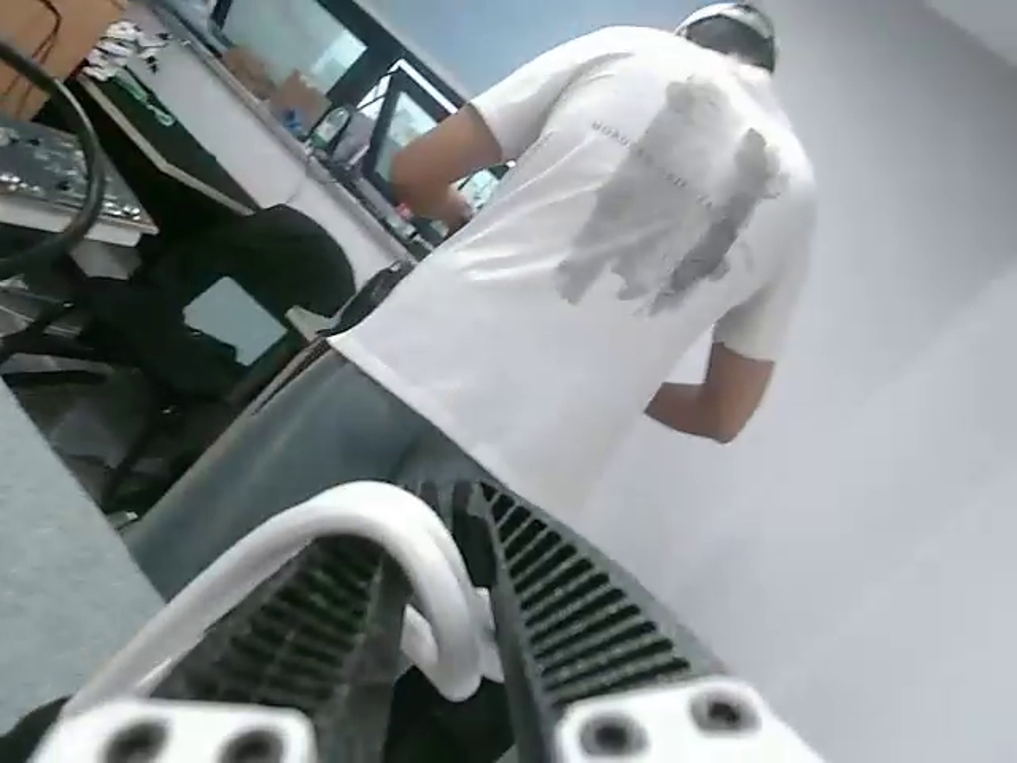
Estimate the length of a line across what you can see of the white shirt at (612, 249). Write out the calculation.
Physical size ≈ 59.7 cm
Opposite edges: (486, 467), (724, 57)
Apparent size = √((724 − 486)² + (467 − 57)²) = 474 px
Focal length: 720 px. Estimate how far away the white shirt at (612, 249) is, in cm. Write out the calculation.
Depth = focal length × physical size / apparent size = 720 × 59.7 / 474 = 90.7 cm
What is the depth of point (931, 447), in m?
1.560
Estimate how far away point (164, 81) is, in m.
1.825
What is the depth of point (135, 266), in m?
1.817
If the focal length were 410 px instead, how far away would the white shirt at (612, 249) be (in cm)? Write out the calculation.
Depth = focal length × physical size / apparent size = 410 × 59.7 / 474 = 51.6 cm
